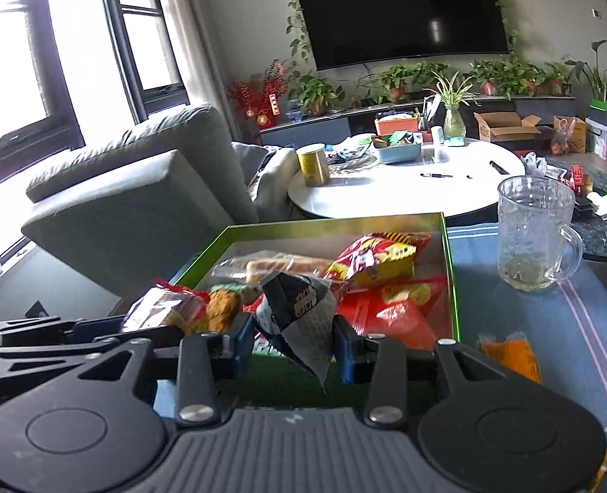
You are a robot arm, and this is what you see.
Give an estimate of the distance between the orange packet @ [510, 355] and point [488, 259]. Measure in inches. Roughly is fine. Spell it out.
Six inches
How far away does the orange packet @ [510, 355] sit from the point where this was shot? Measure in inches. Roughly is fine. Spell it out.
Seven inches
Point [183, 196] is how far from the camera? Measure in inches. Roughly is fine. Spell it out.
Nineteen inches
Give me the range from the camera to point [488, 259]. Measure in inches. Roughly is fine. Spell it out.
Twelve inches
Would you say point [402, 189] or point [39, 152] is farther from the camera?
Point [39, 152]
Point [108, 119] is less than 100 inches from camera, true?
Yes
